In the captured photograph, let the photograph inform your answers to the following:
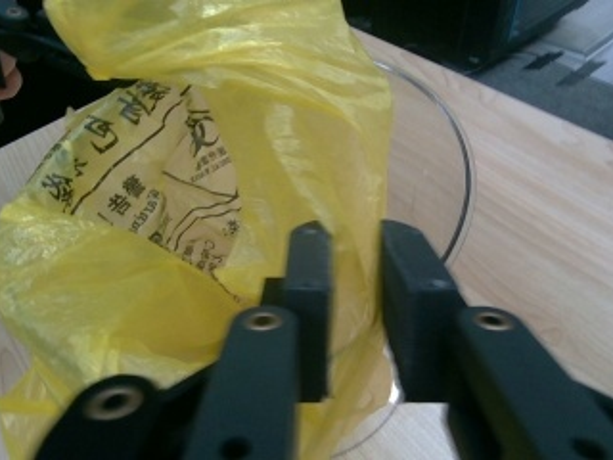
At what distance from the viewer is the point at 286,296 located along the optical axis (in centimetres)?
7.6

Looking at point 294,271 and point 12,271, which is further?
point 12,271

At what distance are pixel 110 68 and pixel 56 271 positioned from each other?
0.082 meters

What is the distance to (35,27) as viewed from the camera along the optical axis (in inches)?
6.84

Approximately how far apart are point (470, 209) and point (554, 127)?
132 millimetres

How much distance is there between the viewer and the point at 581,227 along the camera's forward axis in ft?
0.969

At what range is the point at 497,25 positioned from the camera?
129.3 centimetres

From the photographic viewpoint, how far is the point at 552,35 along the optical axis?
156.3 cm

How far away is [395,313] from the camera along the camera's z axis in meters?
0.085

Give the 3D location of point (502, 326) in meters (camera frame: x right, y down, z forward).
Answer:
(0.033, 0.016, 0.068)

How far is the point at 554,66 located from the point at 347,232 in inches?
67.03

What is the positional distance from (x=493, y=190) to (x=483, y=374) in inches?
11.85

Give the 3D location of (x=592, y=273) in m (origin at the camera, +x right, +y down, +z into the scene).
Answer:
(0.192, 0.029, 0.272)

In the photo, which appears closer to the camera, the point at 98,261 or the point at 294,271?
the point at 294,271

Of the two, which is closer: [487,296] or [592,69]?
[487,296]

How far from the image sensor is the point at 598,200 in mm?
308

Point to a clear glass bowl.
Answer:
(435,152)

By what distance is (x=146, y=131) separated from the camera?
7.59 inches
